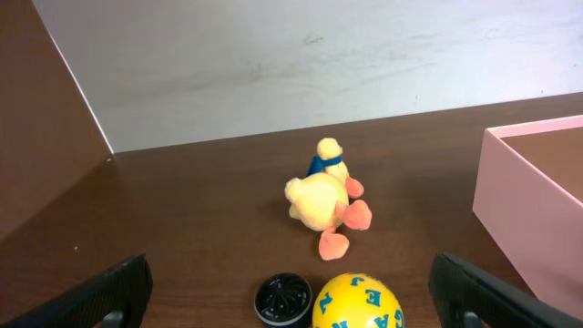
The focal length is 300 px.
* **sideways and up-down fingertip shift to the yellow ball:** 4.7 centimetres right and 10.8 centimetres down
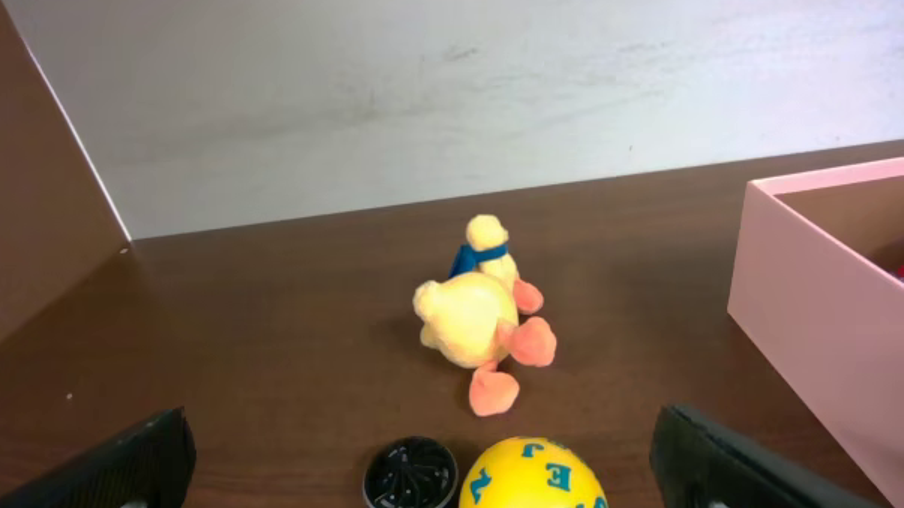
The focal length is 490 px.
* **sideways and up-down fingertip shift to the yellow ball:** 4.7 centimetres right and 10.7 centimetres down
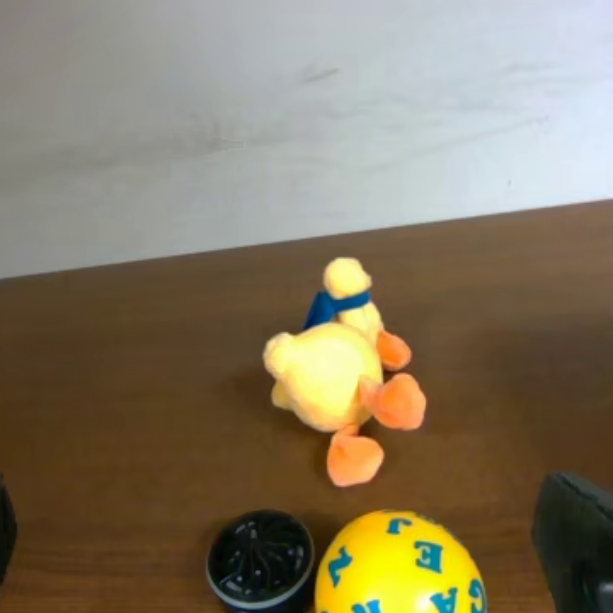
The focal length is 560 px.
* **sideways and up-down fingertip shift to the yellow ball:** 4.7 centimetres right and 10.8 centimetres down
